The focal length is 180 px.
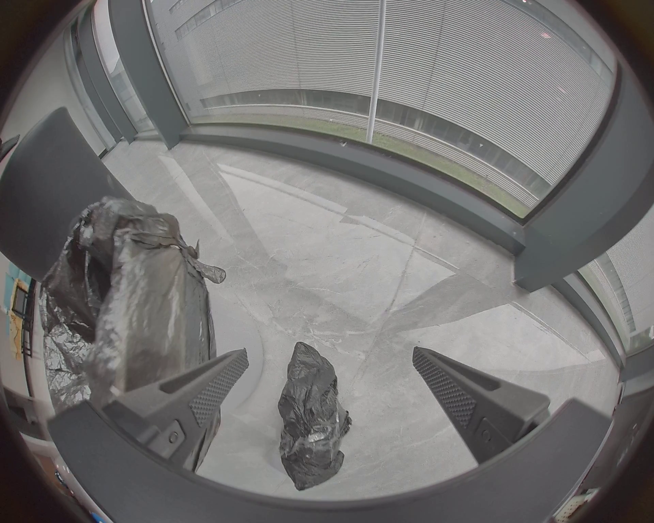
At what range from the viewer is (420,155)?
358 millimetres

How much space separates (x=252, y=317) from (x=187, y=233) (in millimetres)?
284

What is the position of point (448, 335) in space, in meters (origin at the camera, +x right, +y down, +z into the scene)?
(0.208, 0.125, 0.253)

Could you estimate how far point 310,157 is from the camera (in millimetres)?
432

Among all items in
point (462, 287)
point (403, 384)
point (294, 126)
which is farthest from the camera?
point (294, 126)

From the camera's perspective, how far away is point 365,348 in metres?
0.255

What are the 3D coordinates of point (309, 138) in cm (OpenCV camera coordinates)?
(-4.7, -35.0, 43.9)

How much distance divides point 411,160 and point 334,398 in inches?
19.84

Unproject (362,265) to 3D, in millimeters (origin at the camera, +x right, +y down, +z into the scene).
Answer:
(65, 6, 314)

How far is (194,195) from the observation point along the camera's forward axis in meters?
0.426

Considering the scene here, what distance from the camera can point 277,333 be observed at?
26.9 centimetres

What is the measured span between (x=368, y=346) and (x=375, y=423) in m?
0.122

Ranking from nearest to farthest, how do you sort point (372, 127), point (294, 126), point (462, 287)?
1. point (462, 287)
2. point (372, 127)
3. point (294, 126)

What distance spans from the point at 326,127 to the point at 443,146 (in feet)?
1.006

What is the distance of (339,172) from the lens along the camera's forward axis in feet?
1.396

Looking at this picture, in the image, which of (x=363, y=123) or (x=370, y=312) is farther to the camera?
(x=363, y=123)

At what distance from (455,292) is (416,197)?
0.225m

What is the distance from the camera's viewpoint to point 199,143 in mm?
591

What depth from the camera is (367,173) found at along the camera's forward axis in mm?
389

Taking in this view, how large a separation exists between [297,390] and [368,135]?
20.93 inches

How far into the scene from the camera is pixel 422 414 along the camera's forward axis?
0.665 ft

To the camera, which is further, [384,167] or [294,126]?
[294,126]
